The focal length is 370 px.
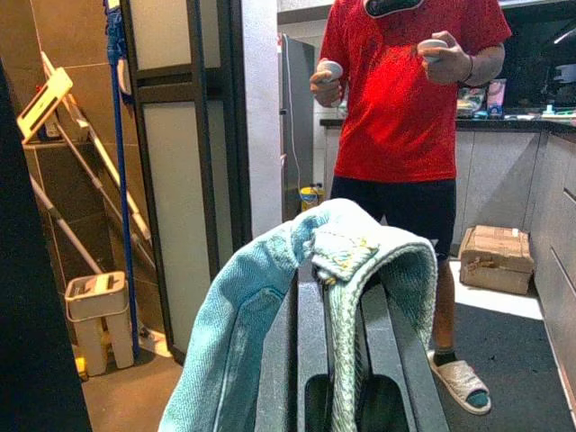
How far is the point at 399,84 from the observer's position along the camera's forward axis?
1.011 metres

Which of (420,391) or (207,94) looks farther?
(207,94)

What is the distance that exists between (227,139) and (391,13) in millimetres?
573

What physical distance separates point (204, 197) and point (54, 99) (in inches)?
28.82

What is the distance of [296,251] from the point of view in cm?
11.2

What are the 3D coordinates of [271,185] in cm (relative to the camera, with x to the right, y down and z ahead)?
(-5.7, -9.1, 128.5)

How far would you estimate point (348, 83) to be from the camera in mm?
1142

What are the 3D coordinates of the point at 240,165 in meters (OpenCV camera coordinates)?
(-0.141, -0.141, 1.108)

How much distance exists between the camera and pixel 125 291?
131.9cm

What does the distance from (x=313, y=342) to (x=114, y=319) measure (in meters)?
1.428

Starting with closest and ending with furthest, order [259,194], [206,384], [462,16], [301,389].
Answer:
[301,389], [206,384], [462,16], [259,194]

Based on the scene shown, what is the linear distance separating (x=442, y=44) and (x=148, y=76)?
0.784m

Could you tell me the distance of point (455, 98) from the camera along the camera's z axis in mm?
1042

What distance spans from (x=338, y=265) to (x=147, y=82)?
1134 mm

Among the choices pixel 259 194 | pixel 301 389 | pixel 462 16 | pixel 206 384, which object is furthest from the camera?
pixel 259 194

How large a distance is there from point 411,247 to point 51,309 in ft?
1.497

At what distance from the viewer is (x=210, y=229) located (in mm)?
1064

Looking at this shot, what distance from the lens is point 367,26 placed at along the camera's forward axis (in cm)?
104.0

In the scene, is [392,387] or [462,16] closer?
[392,387]

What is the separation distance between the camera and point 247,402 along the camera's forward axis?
0.115 metres

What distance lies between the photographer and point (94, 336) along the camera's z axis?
1.307 meters

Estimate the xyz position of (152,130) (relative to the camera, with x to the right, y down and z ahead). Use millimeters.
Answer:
(-408, -245, 1108)
